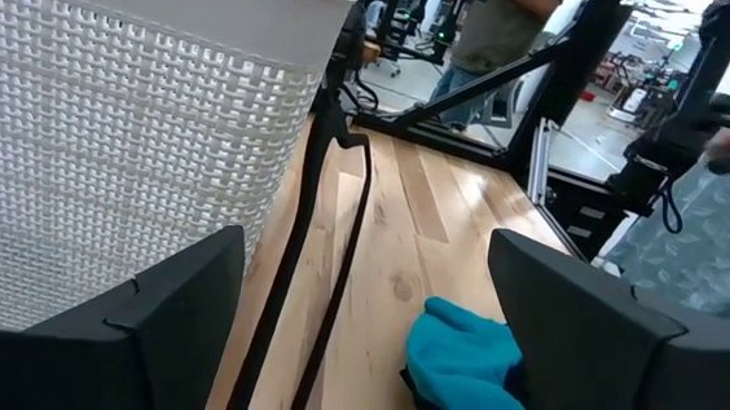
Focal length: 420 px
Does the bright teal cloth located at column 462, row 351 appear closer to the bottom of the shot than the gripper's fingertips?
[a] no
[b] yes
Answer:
[b]
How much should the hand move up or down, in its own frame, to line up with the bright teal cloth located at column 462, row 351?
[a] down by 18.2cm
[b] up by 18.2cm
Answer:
[a]
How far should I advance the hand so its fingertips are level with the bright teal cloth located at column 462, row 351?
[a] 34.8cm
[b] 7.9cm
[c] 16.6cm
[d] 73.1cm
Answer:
[c]
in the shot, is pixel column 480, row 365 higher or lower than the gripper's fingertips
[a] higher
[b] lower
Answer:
[b]
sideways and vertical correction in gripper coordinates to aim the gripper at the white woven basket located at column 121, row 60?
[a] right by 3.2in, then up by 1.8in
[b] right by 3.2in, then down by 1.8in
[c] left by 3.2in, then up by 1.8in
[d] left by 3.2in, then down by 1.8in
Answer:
[c]
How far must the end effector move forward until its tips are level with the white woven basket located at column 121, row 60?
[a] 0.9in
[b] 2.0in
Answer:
[b]
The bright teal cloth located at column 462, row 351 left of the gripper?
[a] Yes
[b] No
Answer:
[b]
